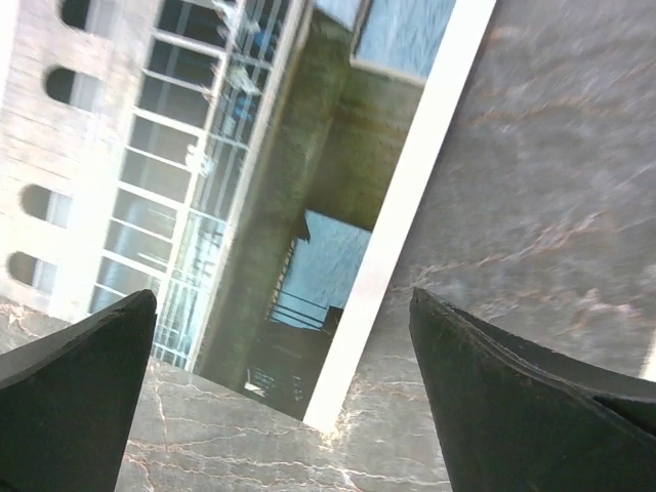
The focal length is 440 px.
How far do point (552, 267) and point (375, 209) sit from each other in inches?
3.07

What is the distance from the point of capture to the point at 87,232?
214 mm

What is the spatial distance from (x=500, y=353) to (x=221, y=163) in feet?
0.494

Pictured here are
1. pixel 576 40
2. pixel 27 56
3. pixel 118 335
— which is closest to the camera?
pixel 118 335

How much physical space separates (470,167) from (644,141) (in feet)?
0.214

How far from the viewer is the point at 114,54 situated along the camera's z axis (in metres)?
0.202

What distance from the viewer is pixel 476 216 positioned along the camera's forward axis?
197 millimetres

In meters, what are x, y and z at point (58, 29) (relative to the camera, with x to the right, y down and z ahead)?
(-0.131, -0.106, 0.203)

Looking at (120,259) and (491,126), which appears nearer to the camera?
(491,126)

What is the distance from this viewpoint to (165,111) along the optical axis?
20.2cm

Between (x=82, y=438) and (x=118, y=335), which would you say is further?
(x=118, y=335)

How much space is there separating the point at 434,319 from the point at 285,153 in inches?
4.18

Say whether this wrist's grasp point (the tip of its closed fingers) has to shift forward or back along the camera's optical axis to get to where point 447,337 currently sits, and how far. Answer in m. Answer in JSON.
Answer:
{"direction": "back", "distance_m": 0.031}

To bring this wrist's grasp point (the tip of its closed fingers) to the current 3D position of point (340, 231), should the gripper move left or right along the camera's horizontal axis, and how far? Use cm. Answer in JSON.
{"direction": "right", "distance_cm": 2.2}

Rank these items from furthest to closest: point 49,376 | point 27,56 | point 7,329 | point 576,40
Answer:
point 7,329 → point 27,56 → point 576,40 → point 49,376

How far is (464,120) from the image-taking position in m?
0.193

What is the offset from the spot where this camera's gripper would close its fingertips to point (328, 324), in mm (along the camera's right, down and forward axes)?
(16, 19, 58)

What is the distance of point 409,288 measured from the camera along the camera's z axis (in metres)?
0.204

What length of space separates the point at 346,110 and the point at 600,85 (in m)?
0.100

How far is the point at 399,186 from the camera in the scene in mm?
197

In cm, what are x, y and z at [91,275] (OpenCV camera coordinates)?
(-12.2, 1.5, 21.7)

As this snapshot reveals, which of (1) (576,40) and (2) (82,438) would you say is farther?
(1) (576,40)

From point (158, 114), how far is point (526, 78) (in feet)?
0.530

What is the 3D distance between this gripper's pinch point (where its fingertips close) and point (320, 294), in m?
0.059

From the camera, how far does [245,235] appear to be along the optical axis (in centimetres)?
20.6

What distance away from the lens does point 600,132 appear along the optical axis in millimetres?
188

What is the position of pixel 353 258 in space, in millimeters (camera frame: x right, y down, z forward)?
(11, 6, 202)
